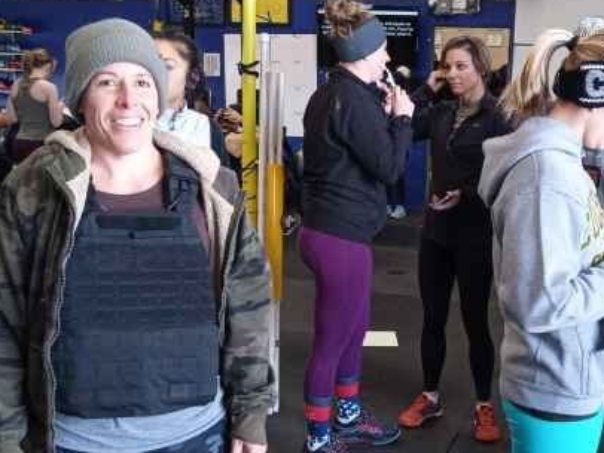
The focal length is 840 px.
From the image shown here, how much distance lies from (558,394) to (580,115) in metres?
0.54

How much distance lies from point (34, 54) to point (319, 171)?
13.0ft

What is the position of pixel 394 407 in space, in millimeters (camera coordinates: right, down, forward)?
(401, 781, 3596)

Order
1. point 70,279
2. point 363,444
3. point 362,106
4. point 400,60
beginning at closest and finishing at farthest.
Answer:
1. point 70,279
2. point 362,106
3. point 363,444
4. point 400,60

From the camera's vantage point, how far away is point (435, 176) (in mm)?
3074

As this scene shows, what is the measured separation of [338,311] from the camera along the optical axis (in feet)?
9.31

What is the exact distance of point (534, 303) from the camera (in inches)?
59.0

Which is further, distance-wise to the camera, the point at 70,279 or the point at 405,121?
the point at 405,121

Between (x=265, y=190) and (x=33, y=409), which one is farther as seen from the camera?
(x=265, y=190)

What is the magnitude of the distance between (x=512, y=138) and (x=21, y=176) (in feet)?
2.92

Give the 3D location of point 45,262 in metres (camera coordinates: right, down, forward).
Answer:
(-0.42, 0.06, 1.47)

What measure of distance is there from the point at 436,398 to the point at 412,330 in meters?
1.37

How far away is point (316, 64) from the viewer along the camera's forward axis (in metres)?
9.10

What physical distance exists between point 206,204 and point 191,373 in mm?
304

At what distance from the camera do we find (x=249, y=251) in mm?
1616

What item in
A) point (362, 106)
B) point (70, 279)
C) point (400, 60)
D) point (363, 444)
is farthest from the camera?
point (400, 60)

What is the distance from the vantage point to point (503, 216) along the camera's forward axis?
156 centimetres

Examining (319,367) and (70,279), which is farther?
(319,367)

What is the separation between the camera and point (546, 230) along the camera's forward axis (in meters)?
1.47

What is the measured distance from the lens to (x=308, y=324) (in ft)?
16.0

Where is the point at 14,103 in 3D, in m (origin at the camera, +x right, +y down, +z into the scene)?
(-1.99, -0.86, 6.19)

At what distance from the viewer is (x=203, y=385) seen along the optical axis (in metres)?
1.52

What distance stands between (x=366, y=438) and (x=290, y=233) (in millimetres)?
4500
